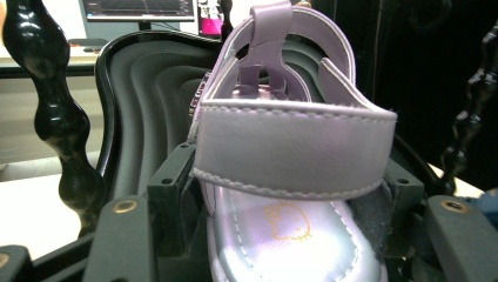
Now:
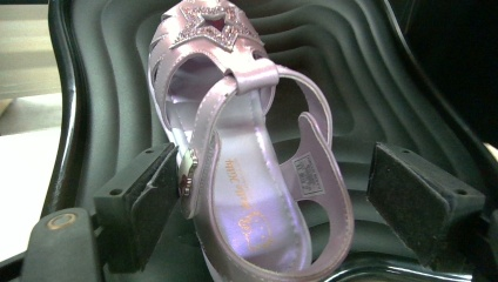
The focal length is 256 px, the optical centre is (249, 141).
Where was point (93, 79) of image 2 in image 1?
[125, 110]
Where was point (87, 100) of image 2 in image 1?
[121, 123]
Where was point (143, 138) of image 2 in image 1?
[161, 147]
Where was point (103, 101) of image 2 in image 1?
[132, 124]
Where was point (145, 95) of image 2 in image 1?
[162, 120]
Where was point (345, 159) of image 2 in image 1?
hidden
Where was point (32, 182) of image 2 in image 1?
[45, 215]
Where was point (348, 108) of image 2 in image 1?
hidden
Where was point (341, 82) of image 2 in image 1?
hidden
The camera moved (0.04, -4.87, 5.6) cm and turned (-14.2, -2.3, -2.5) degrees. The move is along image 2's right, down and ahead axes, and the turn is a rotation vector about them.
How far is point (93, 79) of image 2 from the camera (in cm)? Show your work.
Same point in image 1: (125, 110)
Lens distortion: small
Corrected for the turn = (125, 110) rotated by (14.2, 2.3, 2.5) degrees = (133, 38)
Disparity in y = 38 − 79 = -41 px
Pixels from centre = 38 − 141 = -103 px
Depth = (focal length × move down − pixels from centre × move ahead) / disparity = (256 × (-4.87) − (-103) × 5.6) / (-41) = (-1246.72 − (-576.8)) / (-41) = -669.92 / (-41) = 16.3 cm
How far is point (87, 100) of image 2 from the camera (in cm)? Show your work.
Same point in image 1: (121, 123)
Lens distortion: small
Corrected for the turn = (121, 123) rotated by (14.2, 2.3, 2.5) degrees = (130, 52)
Disparity in y = 52 − 100 = -48 px
Pixels from centre = 52 − 141 = -89 px
Depth = (focal length × move down − pixels from centre × move ahead) / disparity = (256 × (-4.87) − (-89) × 5.6) / (-48) = (-1246.72 − (-498.4)) / (-48) = -748.32 / (-48) = 15.6 cm
